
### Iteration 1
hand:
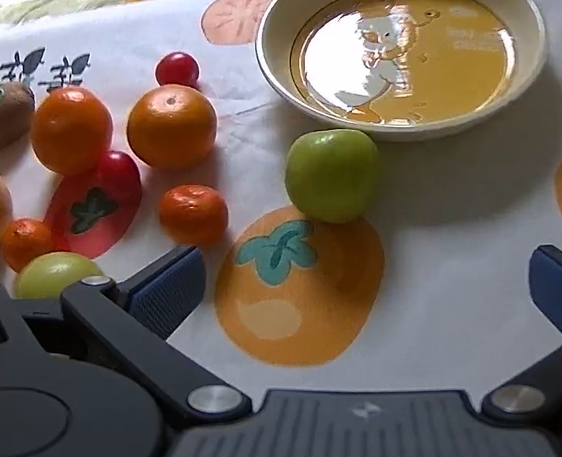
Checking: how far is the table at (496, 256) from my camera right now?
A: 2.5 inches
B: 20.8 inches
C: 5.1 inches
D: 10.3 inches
D
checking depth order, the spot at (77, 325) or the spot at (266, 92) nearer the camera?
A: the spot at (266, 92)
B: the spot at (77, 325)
B
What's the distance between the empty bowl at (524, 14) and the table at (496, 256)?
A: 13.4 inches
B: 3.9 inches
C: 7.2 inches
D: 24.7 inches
C
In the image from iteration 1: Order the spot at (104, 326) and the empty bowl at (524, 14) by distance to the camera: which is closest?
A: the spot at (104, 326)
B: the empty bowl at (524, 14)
A

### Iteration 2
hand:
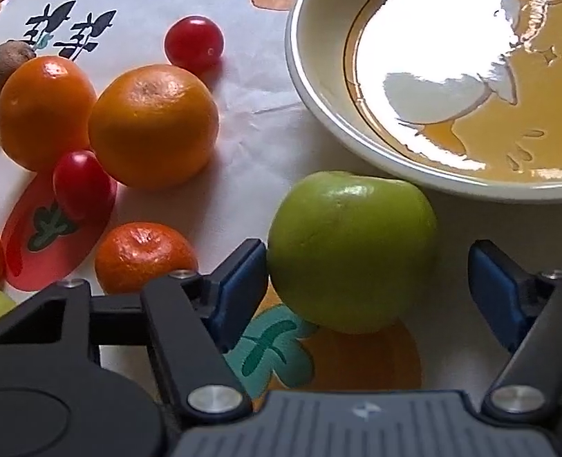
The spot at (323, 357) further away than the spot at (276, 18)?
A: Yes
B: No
B
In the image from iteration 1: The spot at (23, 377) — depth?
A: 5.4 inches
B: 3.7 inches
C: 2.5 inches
C
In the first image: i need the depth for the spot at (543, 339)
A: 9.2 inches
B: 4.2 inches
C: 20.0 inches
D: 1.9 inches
A

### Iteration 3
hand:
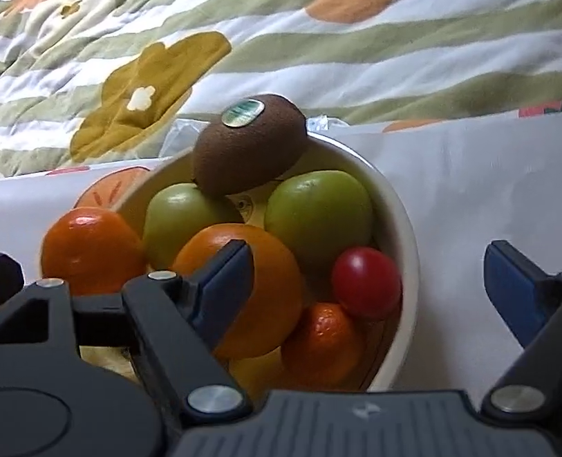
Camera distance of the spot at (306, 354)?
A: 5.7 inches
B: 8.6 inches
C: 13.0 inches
B
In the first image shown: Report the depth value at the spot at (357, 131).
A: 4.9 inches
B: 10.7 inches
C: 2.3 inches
B
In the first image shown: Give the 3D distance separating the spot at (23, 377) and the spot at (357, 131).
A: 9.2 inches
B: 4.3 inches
A
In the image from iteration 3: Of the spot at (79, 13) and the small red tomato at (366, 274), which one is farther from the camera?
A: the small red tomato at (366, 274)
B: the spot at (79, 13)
B
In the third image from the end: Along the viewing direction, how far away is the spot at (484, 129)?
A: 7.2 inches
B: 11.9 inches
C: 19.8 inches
B
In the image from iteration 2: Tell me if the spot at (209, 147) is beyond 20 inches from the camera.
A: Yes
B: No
B
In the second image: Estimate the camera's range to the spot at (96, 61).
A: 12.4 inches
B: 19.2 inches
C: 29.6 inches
A
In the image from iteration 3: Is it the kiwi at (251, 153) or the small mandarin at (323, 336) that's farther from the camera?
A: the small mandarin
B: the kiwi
B
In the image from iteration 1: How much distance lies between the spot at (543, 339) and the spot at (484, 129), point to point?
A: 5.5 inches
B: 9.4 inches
A
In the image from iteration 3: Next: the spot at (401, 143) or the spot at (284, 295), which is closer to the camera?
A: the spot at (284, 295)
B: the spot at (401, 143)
A
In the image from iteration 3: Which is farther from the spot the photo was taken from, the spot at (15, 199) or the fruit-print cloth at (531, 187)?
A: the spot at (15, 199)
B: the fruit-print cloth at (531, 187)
A
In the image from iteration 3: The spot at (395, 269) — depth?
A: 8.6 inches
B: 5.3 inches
A
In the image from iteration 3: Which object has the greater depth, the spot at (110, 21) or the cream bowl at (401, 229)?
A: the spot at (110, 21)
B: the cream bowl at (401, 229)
A
